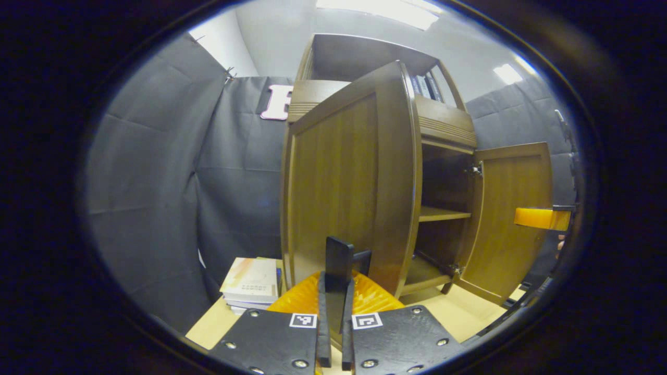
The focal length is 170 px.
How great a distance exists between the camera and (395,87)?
0.11 meters

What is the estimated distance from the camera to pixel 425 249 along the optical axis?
0.66 m

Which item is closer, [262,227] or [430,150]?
[430,150]

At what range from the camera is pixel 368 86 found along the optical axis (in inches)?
5.62

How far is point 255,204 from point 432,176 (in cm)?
92.3

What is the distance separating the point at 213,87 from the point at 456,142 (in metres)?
1.38

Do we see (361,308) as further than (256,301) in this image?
No

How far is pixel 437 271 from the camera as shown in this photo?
497mm

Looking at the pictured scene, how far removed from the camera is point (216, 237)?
2.481ft

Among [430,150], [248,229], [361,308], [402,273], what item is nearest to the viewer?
[361,308]

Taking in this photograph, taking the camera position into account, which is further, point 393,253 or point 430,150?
point 430,150

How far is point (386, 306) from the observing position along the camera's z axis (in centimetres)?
7.0

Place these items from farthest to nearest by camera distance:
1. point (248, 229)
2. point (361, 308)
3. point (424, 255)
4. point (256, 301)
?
point (248, 229)
point (424, 255)
point (256, 301)
point (361, 308)

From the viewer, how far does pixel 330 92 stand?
0.36 meters

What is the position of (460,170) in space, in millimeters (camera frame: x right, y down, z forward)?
(472, -80, 468)

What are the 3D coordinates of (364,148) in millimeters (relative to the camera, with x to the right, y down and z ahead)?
(32, -44, 154)

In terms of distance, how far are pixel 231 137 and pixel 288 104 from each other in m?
0.44

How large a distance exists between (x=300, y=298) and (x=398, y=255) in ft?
0.26

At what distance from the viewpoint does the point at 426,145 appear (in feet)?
1.30

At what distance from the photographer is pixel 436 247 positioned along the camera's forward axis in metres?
0.58

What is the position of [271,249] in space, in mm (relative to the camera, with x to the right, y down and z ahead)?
(-345, 401, 870)

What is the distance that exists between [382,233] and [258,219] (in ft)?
2.85

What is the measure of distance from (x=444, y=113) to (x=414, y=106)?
43.9cm
